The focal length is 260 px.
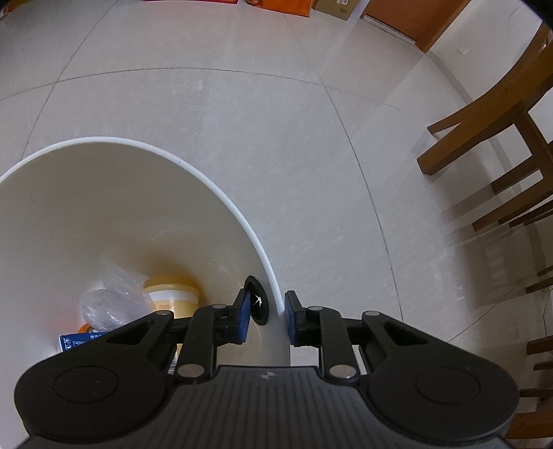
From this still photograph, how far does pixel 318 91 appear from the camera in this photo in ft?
1.88

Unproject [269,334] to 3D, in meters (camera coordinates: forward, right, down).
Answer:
(0.121, -0.006, 0.047)

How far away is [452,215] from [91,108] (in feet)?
2.95

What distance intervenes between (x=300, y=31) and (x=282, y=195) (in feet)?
2.50

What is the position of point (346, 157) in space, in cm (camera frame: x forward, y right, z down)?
(50.5, 13.8, -17.2)

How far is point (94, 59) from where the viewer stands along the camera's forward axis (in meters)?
0.41

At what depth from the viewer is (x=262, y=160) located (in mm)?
436

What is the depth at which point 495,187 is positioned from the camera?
774mm

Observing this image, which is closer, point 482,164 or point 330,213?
point 330,213

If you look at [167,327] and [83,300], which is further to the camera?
[83,300]

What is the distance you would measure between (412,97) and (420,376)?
1036mm

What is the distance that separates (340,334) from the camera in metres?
0.08

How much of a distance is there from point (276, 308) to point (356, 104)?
0.66 meters

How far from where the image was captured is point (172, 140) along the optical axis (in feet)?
1.31

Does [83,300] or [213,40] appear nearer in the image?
[83,300]

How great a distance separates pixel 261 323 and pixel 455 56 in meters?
2.37

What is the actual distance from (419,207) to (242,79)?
506 mm

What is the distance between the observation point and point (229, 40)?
0.57 m

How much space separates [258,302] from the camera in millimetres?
123

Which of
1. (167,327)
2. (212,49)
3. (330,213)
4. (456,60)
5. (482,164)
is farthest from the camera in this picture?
(456,60)

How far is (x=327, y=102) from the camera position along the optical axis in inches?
22.18

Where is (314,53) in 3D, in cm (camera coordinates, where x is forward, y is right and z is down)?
(66.8, 11.2, -60.6)

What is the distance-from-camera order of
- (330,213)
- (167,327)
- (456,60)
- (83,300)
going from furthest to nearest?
(456,60), (330,213), (83,300), (167,327)
